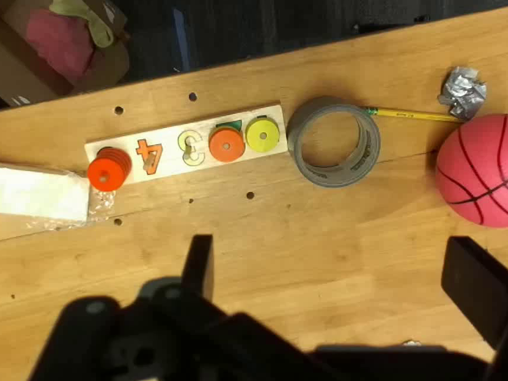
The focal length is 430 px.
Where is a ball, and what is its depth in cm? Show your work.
Position in the image: (502, 167)
Edge pixels: (501, 114), (501, 226)
Size in the image = 226 − 114 = 112 px
Actual size ≈ 11.4 cm
Depth = focal length × actual size ÷ size in the image = 430 × 11.4 ÷ 112 = 43.8 cm
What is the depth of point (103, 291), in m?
0.538
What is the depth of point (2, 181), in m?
0.445
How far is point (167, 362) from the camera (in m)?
0.116
